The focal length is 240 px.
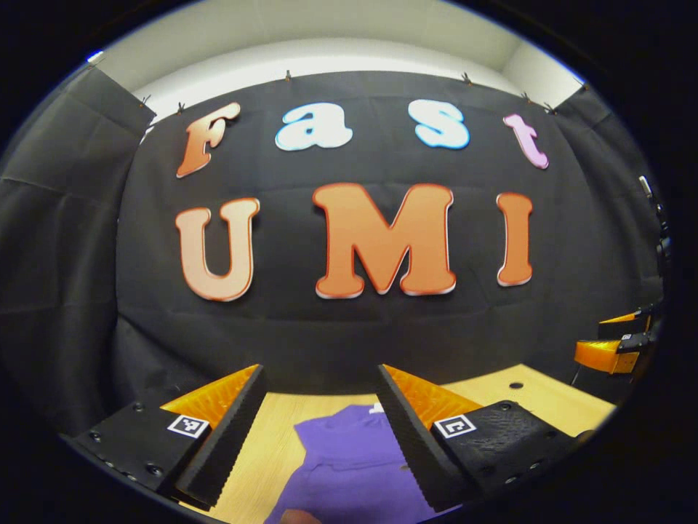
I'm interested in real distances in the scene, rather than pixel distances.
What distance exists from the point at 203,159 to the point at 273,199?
0.321 m

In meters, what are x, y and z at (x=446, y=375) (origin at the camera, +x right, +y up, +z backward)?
(0.332, -0.417, -0.635)

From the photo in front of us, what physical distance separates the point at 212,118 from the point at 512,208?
3.219 ft

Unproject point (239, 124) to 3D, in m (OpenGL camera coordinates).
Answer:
(-0.325, 0.499, -0.550)

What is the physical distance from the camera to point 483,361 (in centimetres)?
59.4

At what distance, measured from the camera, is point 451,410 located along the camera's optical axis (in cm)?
7.4

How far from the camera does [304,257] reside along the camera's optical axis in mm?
567

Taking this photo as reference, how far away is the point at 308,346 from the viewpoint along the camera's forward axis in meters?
0.592

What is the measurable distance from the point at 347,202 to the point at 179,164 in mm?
609

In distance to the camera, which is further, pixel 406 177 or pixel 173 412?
pixel 406 177

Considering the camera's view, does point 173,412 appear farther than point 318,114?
No

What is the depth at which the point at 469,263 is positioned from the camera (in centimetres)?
54.3

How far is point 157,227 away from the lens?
1.950 ft

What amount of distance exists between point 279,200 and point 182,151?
46.7cm

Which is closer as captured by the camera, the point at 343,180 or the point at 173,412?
the point at 173,412

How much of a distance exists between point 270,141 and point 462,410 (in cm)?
71.2

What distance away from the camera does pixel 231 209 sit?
0.564m

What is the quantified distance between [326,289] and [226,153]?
54.7 centimetres

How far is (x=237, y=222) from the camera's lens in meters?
0.565

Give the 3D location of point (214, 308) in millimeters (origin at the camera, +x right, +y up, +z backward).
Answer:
(-395, -156, -596)

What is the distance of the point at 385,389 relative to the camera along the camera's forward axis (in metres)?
0.110
